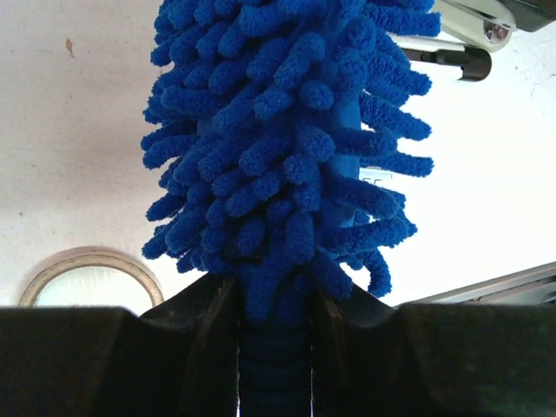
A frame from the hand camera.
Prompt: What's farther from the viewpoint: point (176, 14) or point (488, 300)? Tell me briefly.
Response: Looks like point (488, 300).

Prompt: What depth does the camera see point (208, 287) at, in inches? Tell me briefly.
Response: It's 3.6 inches away.

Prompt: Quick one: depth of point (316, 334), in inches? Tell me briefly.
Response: It's 3.5 inches away.

